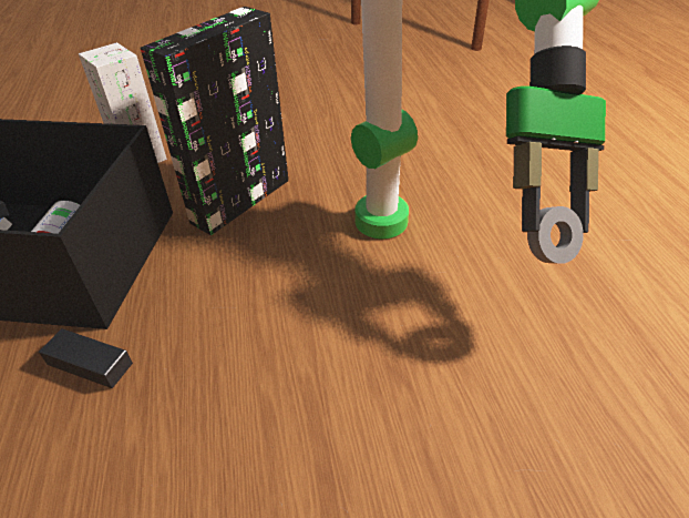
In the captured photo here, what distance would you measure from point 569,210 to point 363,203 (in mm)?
353

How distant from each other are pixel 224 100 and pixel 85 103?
24.78 inches

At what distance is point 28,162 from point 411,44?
0.999 meters

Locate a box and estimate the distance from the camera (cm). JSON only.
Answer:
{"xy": [121, 90], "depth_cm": 92.2}

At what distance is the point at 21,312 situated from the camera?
737 mm

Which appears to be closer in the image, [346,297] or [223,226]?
[346,297]

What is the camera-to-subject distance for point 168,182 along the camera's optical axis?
996mm

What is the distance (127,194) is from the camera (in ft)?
2.529

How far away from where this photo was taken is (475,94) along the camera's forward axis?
1227mm

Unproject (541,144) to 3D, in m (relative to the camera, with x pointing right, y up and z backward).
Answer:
(0.220, 0.127, -0.591)

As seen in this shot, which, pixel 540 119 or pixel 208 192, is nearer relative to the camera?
pixel 540 119

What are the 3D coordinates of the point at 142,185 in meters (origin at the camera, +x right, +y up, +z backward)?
(-0.308, 0.112, -0.812)

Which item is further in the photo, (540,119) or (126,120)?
(126,120)

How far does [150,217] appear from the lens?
844 mm

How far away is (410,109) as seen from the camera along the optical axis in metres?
1.183

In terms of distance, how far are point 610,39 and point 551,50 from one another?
105.9 centimetres

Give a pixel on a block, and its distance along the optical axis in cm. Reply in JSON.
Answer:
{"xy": [86, 357], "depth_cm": 66.9}

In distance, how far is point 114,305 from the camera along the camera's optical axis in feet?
2.478

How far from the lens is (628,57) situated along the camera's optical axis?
136.2 cm
